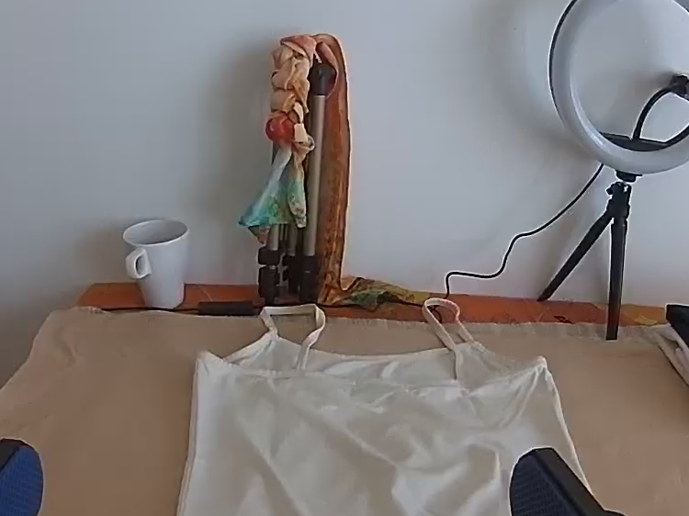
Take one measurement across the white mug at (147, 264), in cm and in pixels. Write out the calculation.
Physical span ≈ 7.4 cm
Endpoints: (127, 264), (186, 264)
Span in the image = 186 - 127 = 59 px
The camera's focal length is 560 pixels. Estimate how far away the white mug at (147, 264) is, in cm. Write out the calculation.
Distance = focal length * physical span / span in the image = 560 * 7.4 / 59 = 70.2 cm
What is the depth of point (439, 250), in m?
0.727
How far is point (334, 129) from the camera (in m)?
0.628
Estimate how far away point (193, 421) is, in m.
0.498
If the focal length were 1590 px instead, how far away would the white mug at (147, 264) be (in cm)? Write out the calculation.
Distance = focal length * physical span / span in the image = 1590 * 7.4 / 59 = 199.4 cm
